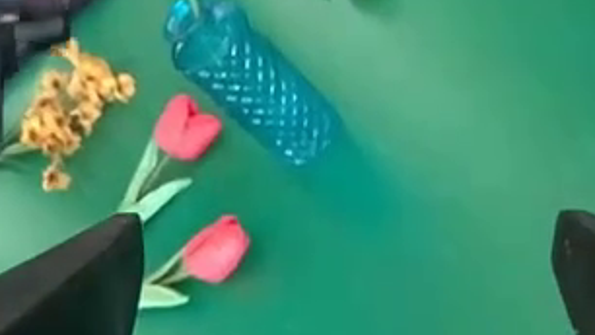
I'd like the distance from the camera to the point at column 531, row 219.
33.4 cm

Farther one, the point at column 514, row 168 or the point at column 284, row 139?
the point at column 284, row 139

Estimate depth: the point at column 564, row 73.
36.4 cm

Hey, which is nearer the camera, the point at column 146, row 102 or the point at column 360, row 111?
the point at column 360, row 111

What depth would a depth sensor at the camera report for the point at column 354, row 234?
38.9 cm

